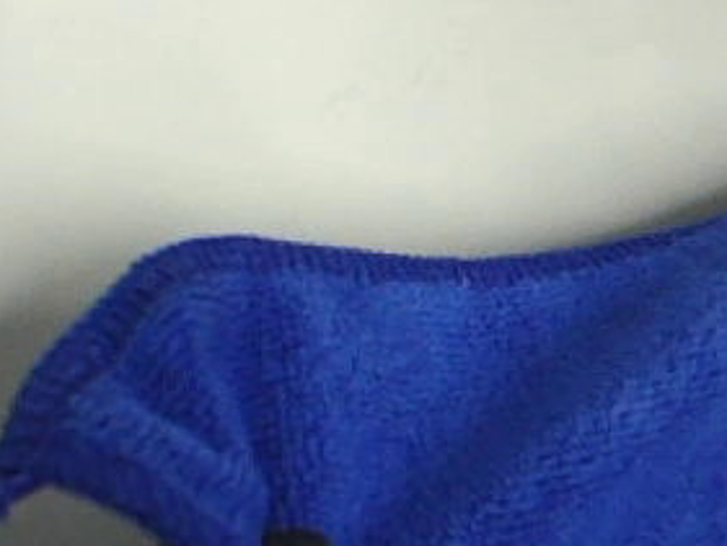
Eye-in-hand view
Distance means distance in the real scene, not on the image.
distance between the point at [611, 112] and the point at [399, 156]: 5 centimetres
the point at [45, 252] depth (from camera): 17 centimetres
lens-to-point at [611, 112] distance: 24 centimetres
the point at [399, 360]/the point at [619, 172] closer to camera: the point at [399, 360]
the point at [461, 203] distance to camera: 21 centimetres
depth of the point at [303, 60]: 20 centimetres
